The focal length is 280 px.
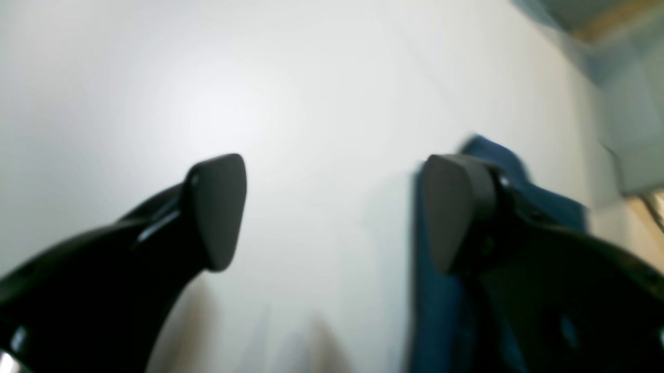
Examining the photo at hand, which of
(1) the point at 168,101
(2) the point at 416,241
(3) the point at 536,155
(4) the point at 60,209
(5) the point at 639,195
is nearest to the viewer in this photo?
(4) the point at 60,209

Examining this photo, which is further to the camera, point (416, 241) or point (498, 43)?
point (498, 43)

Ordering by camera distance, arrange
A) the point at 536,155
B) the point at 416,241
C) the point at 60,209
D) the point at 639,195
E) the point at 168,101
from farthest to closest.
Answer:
1. the point at 639,195
2. the point at 536,155
3. the point at 416,241
4. the point at 168,101
5. the point at 60,209

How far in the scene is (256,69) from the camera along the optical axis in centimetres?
21.7

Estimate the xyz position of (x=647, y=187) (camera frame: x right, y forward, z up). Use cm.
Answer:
(57.2, 50.9, 0.4)

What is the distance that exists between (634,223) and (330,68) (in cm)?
59.2

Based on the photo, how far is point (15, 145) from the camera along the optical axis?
136 millimetres

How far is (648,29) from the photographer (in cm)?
59.9

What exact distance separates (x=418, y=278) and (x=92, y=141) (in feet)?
0.759

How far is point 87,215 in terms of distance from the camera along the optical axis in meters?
0.141

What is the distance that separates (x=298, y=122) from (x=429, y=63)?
7.80 inches

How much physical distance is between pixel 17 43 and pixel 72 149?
7.0 centimetres

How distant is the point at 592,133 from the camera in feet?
1.692

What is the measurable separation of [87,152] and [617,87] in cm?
89.9

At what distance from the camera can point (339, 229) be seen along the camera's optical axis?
20.6cm

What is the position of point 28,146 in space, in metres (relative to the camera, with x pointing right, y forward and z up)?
(-0.155, 0.139, 0.021)

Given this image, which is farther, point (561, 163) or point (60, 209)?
point (561, 163)

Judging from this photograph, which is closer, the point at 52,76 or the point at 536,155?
the point at 52,76

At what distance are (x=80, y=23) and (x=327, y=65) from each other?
0.559 ft

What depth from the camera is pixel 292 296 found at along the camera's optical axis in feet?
0.573

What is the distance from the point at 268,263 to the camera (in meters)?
0.174

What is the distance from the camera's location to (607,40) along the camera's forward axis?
66.1cm

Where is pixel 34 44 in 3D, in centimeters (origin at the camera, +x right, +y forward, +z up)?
(-17.0, 15.4, 8.2)
